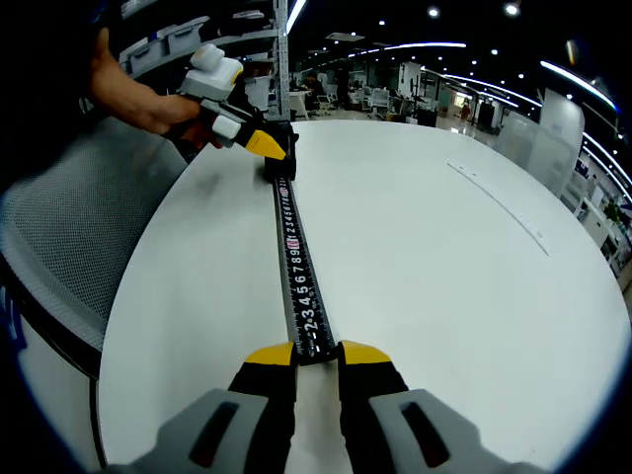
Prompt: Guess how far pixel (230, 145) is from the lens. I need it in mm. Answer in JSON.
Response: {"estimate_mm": 241}

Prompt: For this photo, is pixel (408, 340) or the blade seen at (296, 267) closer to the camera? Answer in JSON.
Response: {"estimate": "pixel (408, 340)"}

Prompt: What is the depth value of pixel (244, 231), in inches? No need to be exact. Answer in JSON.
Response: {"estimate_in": 9}

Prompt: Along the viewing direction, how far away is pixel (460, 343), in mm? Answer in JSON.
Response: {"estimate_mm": 123}

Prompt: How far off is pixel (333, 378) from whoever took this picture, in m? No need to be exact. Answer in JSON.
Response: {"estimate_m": 0.11}

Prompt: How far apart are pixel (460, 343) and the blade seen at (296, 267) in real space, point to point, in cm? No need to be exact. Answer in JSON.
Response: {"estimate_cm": 15}

